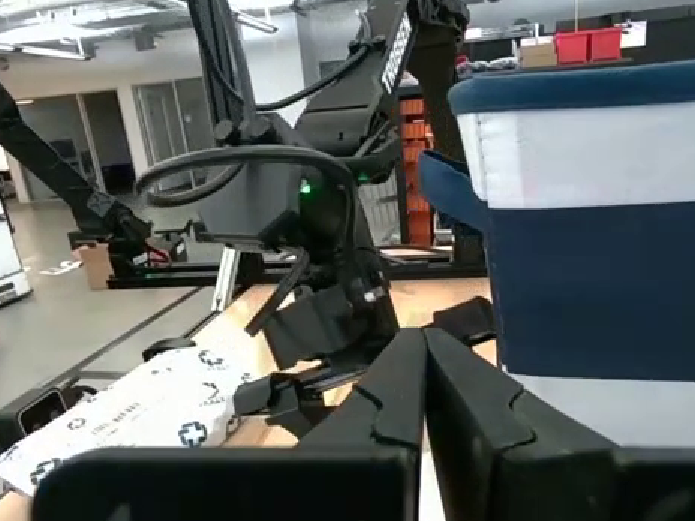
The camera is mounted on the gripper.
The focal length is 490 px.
Which one is closer to the lens, the spot at pixel (x=456, y=157) or the spot at pixel (x=586, y=42), in this image? -> the spot at pixel (x=456, y=157)
Which is further into the scene, the spot at pixel (x=216, y=195) or the spot at pixel (x=649, y=253)? -> the spot at pixel (x=216, y=195)
Out of the spot at pixel (x=453, y=98) and the spot at pixel (x=51, y=345), which is closer in? -> the spot at pixel (x=453, y=98)
What's the distance from my viewpoint to the spot at pixel (x=364, y=60) in inches? -> 15.5 in
Could you work out the distance between the spot at pixel (x=586, y=42) and the spot at pixel (x=456, y=157) in inches? -> 57.7 in
Estimate the true distance between the spot at pixel (x=51, y=345) and the spot at pixel (x=364, y=60). In inches, please. -> 107.1 in
